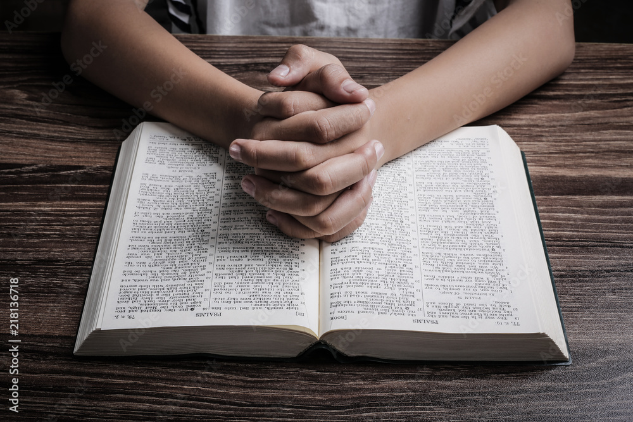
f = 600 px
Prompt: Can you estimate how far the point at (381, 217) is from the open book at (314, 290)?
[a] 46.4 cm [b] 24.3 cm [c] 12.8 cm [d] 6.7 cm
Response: [d]

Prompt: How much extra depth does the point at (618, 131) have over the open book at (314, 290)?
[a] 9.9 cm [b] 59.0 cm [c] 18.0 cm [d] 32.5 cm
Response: [a]

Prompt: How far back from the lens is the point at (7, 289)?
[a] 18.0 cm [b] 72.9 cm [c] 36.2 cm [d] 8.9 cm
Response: [c]

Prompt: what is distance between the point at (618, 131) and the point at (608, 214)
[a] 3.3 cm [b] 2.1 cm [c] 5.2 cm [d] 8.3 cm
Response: [d]

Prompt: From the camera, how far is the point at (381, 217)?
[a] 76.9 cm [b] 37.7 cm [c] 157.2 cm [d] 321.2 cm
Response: [b]

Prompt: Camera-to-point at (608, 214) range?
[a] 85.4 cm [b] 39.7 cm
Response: [b]

